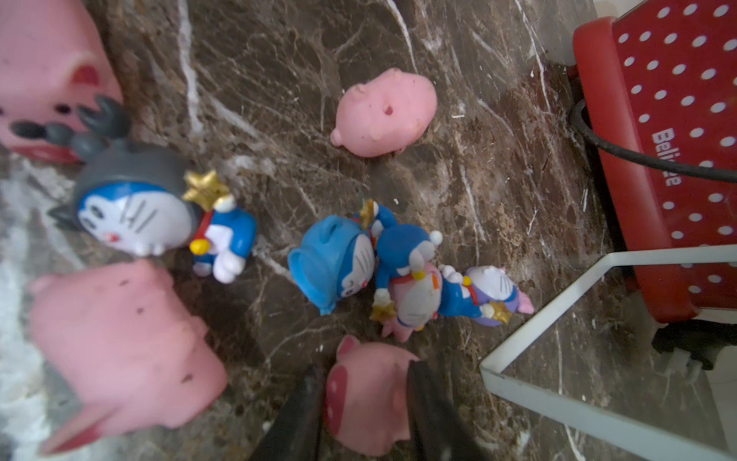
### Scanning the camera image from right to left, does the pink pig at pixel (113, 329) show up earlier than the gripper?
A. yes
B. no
B. no

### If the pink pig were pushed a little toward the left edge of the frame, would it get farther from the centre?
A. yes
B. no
A. yes

